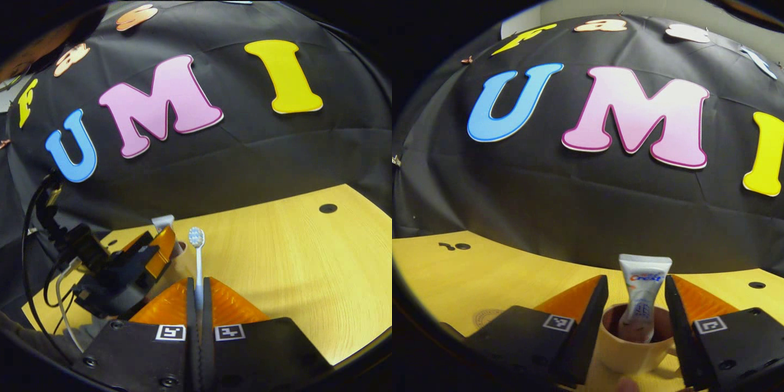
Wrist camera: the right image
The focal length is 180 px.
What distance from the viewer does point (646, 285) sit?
0.435 ft

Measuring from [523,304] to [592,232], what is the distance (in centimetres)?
26.7

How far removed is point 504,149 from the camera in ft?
1.471

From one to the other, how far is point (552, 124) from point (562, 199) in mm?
219

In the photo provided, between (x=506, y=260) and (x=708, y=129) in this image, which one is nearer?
(x=708, y=129)

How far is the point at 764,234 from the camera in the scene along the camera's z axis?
32.0 cm

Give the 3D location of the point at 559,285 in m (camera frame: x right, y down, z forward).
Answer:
(-0.078, 0.221, 0.339)

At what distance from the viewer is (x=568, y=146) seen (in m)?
0.410

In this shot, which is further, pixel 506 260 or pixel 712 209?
pixel 506 260

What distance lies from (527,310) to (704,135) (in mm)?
494

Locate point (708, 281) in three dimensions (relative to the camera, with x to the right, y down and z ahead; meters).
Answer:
(0.303, 0.271, 0.333)

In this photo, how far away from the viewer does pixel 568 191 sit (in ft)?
1.435

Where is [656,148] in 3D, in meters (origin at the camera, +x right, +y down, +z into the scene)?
(0.154, -0.129, 0.370)

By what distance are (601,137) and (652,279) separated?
1.175ft

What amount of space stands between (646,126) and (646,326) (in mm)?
429

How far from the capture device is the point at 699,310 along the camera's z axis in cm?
6.4

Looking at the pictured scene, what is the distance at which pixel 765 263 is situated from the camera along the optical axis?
320 millimetres

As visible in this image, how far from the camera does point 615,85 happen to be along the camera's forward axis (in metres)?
0.377

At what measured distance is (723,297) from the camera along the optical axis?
0.779ft

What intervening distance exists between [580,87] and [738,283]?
2.482ft

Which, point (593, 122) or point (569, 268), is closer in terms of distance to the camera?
point (593, 122)
